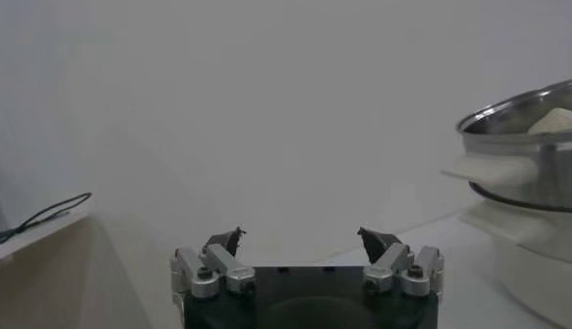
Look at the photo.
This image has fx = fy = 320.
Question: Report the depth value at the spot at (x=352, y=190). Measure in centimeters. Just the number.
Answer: 66.5

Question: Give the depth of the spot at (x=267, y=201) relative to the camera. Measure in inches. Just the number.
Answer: 26.2

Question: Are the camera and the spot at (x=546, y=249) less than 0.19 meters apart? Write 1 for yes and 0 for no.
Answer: 0

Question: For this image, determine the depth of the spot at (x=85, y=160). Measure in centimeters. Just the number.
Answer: 64.3

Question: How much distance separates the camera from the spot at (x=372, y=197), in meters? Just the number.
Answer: 0.670

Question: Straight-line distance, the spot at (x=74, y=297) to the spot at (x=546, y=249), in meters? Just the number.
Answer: 0.854

